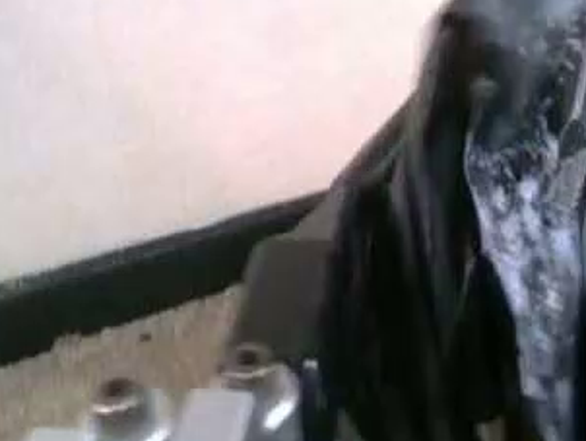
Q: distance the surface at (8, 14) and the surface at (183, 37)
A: Best guess: 0.096 meters.
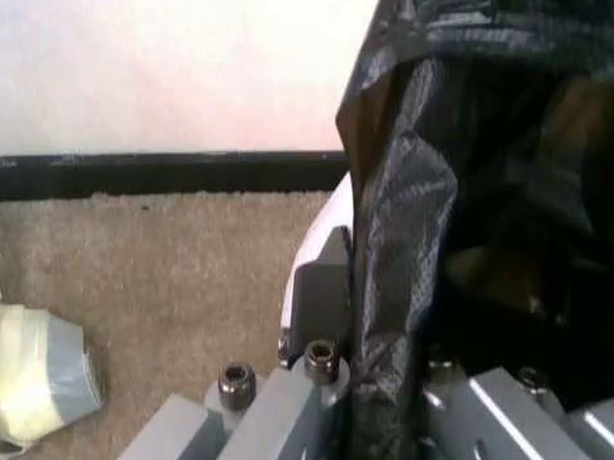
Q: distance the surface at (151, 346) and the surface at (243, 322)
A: Best guess: 0.099 meters.
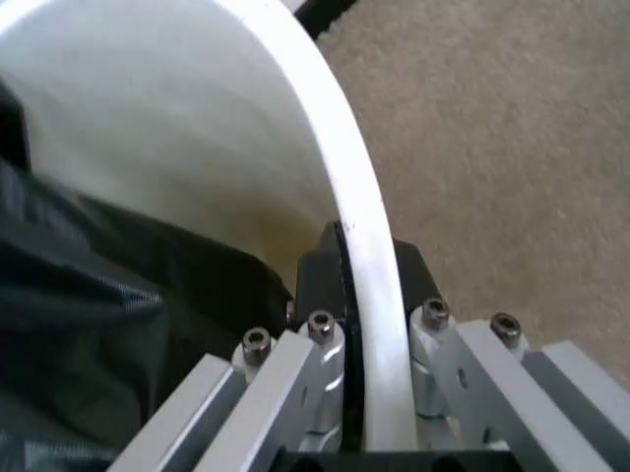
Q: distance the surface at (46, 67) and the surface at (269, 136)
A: Best guess: 0.111 meters.
